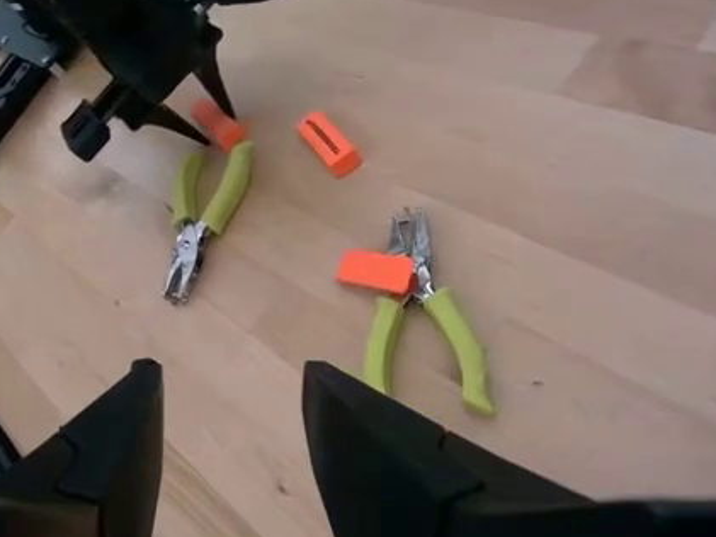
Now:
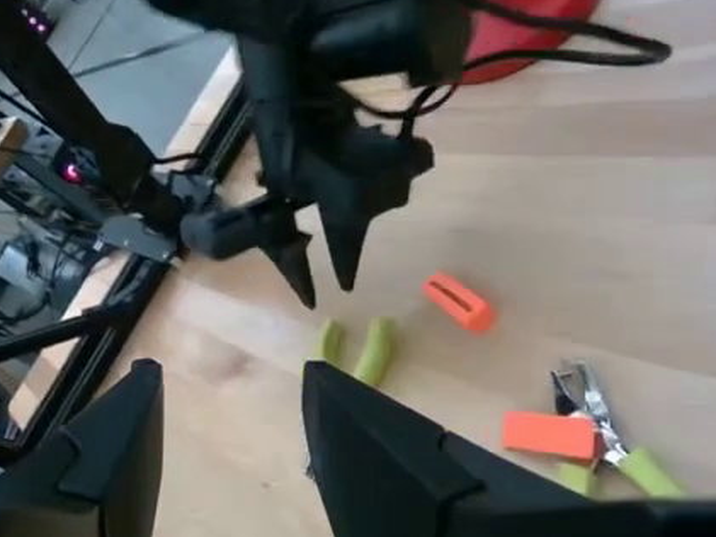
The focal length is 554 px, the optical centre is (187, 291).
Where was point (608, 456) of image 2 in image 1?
[418, 293]
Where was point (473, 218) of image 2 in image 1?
[361, 61]
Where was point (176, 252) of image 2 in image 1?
[57, 58]
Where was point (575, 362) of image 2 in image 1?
[415, 211]
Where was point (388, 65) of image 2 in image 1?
moved
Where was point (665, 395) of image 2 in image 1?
[478, 245]
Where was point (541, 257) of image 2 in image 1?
[412, 108]
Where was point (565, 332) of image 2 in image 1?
[414, 182]
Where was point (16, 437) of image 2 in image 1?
out of view
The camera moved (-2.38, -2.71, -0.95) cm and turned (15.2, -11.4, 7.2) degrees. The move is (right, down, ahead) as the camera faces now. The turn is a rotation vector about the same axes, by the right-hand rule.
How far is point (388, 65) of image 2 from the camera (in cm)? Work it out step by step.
Match in image 1: it moved, so can't triangulate
Depth ~ 29.0 cm
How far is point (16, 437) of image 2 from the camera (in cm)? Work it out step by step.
Match in image 1: out of view, so can't triangulate
Depth ~ 73.1 cm
